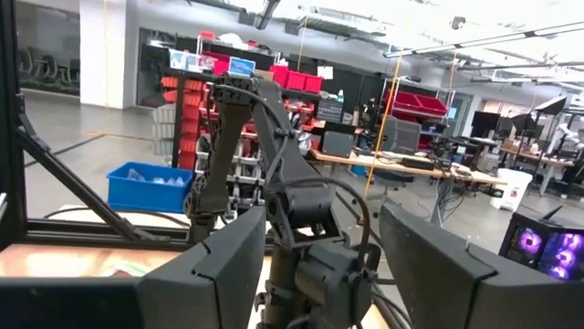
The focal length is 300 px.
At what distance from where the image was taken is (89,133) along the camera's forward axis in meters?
4.232

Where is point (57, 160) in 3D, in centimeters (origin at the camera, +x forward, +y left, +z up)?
(56.7, 45.6, 1.2)

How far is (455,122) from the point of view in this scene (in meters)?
5.478

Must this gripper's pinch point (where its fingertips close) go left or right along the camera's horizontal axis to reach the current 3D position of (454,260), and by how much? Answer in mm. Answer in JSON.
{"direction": "right", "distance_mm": 25}

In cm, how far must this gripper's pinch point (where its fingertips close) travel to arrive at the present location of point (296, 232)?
23.3

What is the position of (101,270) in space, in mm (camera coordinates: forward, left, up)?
(551, 361, -196)

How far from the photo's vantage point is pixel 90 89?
525.3 cm

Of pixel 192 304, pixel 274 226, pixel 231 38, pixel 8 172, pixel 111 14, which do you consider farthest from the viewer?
pixel 111 14

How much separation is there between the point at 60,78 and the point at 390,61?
19.364ft

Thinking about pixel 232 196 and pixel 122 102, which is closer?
pixel 232 196

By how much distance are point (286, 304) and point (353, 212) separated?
3046 mm

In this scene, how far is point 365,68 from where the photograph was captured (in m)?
5.328

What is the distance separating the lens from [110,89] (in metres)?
5.303

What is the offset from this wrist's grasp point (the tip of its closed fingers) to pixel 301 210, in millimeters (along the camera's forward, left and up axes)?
(230, 1, -32)

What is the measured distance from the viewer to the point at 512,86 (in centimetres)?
536.3

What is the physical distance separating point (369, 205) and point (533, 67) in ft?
13.813

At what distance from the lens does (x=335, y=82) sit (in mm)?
5125

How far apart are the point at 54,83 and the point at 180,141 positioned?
4309 millimetres

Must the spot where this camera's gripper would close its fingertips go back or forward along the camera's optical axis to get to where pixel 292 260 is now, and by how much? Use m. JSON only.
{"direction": "forward", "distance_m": 0.236}

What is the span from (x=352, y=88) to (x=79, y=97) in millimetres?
4887

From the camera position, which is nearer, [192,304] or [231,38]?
[192,304]

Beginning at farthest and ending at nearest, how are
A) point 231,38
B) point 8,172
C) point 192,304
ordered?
point 231,38, point 8,172, point 192,304

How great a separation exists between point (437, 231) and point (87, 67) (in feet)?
21.388

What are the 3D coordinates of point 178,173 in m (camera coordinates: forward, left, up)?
(2.495, 0.971, -0.056)

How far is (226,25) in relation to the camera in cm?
521.0

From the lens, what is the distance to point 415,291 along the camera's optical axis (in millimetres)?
81

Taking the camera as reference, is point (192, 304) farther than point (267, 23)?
No
